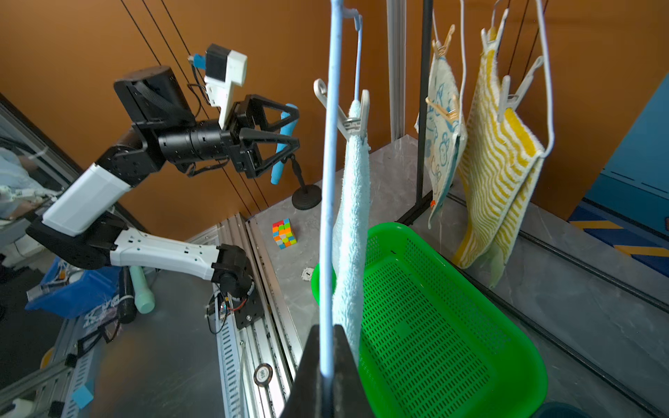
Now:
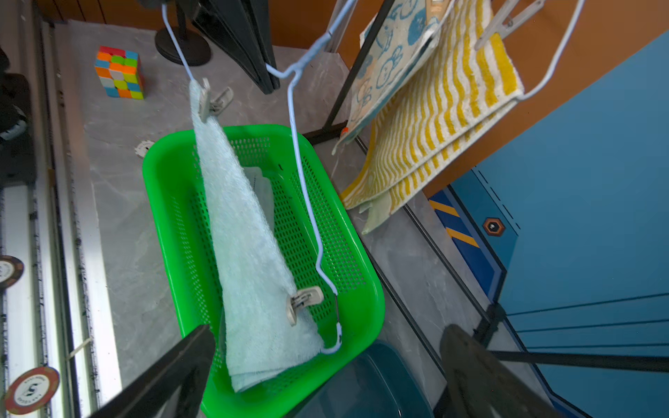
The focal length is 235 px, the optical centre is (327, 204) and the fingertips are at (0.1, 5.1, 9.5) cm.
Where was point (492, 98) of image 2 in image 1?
[522, 161]
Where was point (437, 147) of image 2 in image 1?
[507, 201]
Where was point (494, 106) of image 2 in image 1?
[528, 165]
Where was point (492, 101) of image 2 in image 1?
[524, 162]
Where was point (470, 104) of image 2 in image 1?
[511, 167]
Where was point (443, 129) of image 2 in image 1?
[504, 188]
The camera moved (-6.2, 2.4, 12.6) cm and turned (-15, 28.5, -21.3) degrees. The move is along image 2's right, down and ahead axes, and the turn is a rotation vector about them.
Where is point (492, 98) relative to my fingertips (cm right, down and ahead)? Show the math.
Match in image 1: (522, 161)
Lens distortion: small
Corrected for the turn = (522, 161) rotated by (15, -28.5, 21.3) degrees = (391, 154)
Parallax in x = 391 − 492 = -101 px
Pixels from centre = 391 − 327 = 64 px
Depth = (focal length × move right − pixels from centre × move ahead) / parallax = (235 × (-6.2) − 64 × 12.6) / (-101) = (-1457 − 806.4) / (-101) = -2263.4 / (-101) = 22.4 cm
Right of the camera ≈ 15.7 cm
Down from the camera ≈ -9.5 cm
Offset = (right, down, depth) − fingertips = (15.7, -9.5, 22.4) − (0.1, 5.1, 9.5) = (15.6, -14.6, 12.9) cm
Between the fingers? no
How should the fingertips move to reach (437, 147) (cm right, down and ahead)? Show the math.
Match in image 1: (507, 201)
Lens distortion: small
Corrected for the turn = (507, 201) rotated by (15, -28.5, 21.3) degrees = (368, 180)
Parallax in x = 368 − 437 = -69 px
Pixels from centre = 368 − 327 = 41 px
Depth = (focal length × move right − pixels from centre × move ahead) / parallax = (235 × (-6.2) − 41 × 12.6) / (-69) = (-1457 − 516.6) / (-69) = -1973.6 / (-69) = 28.6 cm
Right of the camera ≈ 13.5 cm
Down from the camera ≈ -6.5 cm
Offset = (right, down, depth) − fingertips = (13.5, -6.5, 28.6) − (0.1, 5.1, 9.5) = (13.4, -11.6, 19.1) cm
Between the fingers? no
